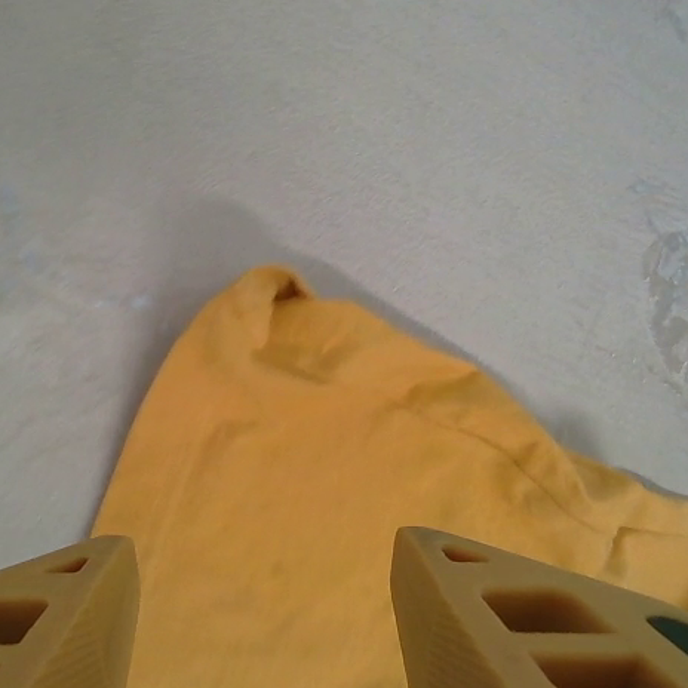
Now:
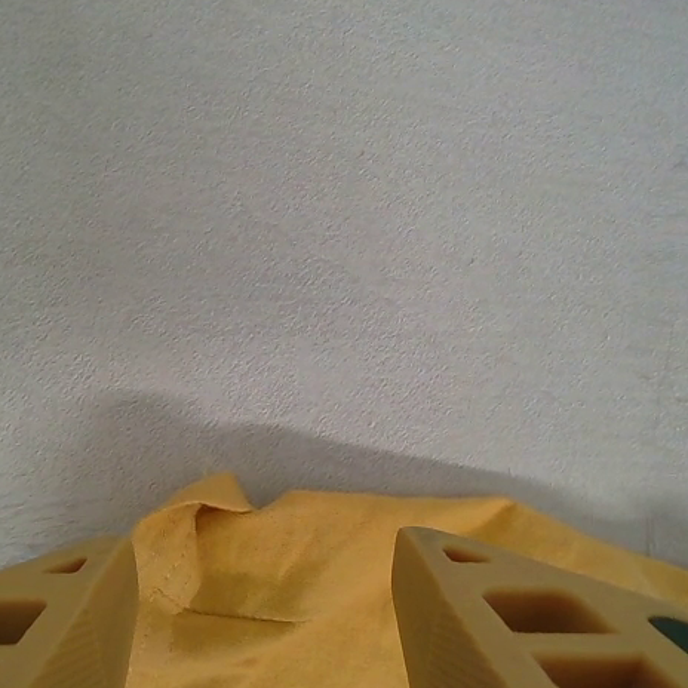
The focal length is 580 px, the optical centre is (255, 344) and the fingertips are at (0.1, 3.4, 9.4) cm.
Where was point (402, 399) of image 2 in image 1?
[418, 279]
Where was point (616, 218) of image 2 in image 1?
[584, 208]
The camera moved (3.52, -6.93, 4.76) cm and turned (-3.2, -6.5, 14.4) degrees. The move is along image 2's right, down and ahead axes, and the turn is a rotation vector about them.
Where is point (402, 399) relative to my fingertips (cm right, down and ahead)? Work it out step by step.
Same point in image 1: (418, 279)
Lens distortion: small
Without the rotation = (418, 279) rotated by (3.2, 6.5, -14.4) degrees = (466, 194)
Disparity in y = 194 - 399 = -205 px
Pixels from centre = 194 - 344 = -150 px
Depth = (focal length · move down - pixels from centre · move ahead) / disparity = (580 · (-6.93) - (-150) · 4.76) / (-205) = (-4019.4 - (-714)) / (-205) = -3305.4 / (-205) = 16.1 cm
Right of the camera = (x - centre x) · depth / focal length = (402 - 255) · 16.1 / 580 = 4.1 cm
Down from the camera = (y - centre y) · depth / focal length = (399 - 344) · 16.1 / 580 = 1.5 cm
From the fingertips = (right, down, depth) - fingertips = (4.1, 1.5, 16.1) - (0.1, 3.4, 9.4) = (4.0, -1.9, 6.7) cm
Is that point where the fingertips would close? no
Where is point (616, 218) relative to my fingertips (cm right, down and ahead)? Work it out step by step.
Same point in image 1: (584, 208)
Lens distortion: small
Without the rotation = (584, 208) rotated by (3.2, 6.5, -14.4) degrees = (630, 68)
Disparity in y = 68 - 218 = -150 px
Pixels from centre = 68 - 344 = -276 px
Depth = (focal length · move down - pixels from centre · move ahead) / disparity = (580 · (-6.93) - (-276) · 4.76) / (-150) = (-4019.4 - (-1313.76)) / (-150) = -2705.64 / (-150) = 18.0 cm
Right of the camera = (x - centre x) · depth / focal length = (616 - 255) · 18.0 / 580 = 11.2 cm
Down from the camera = (y - centre y) · depth / focal length = (218 - 344) · 18.0 / 580 = -3.9 cm
From the fingertips = (right, down, depth) - fingertips = (11.2, -3.9, 18.0) - (0.1, 3.4, 9.4) = (11.1, -7.3, 8.6) cm
Is that point where the fingertips would close? no
